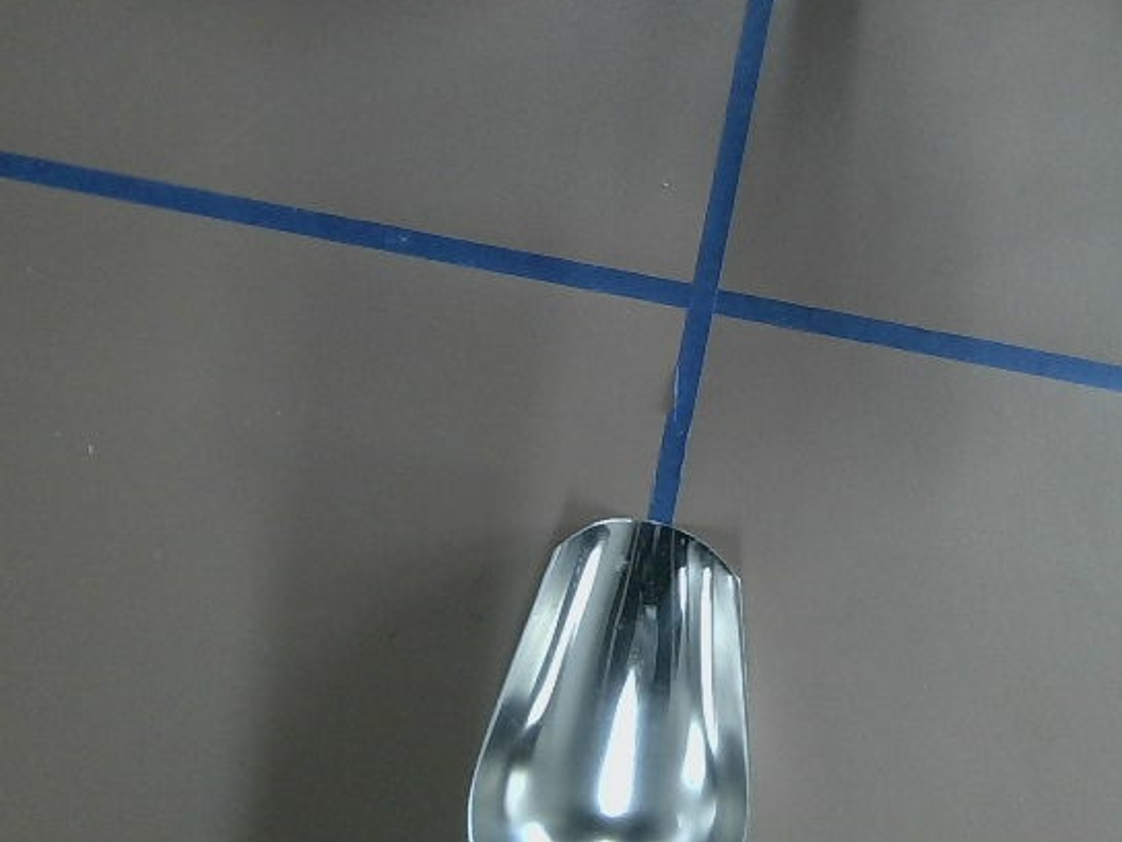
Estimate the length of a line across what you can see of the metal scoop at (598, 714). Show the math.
Real size ≈ 9.1 cm
Edges: (496, 714), (745, 714)
Size in the image = 745 - 496 = 249 px
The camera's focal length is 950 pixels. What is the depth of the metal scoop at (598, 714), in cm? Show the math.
Distance = focal length * real size / size in the image = 950 * 9.1 / 249 = 34.7 cm
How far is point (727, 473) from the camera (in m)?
0.372
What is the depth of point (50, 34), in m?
0.366
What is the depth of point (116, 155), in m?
0.366
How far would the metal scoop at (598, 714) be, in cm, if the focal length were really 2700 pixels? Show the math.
Distance = focal length * real size / size in the image = 2700 * 9.1 / 249 = 98.7 cm
